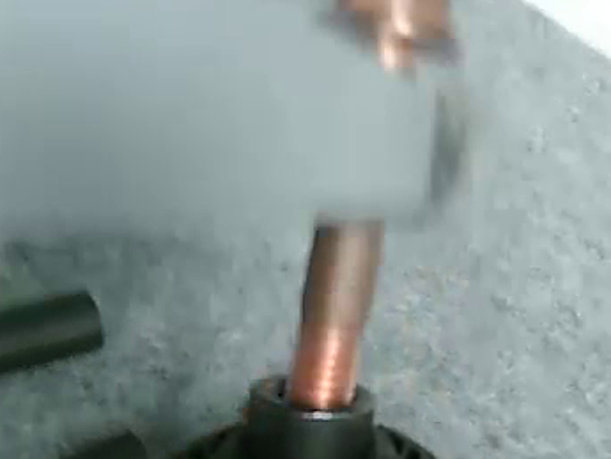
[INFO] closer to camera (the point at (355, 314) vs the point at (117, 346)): the point at (355, 314)
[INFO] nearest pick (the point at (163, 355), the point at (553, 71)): the point at (163, 355)
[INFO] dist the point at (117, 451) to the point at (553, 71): 31.3 cm
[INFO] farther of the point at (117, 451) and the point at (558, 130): the point at (558, 130)
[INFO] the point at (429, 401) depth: 23.8 cm
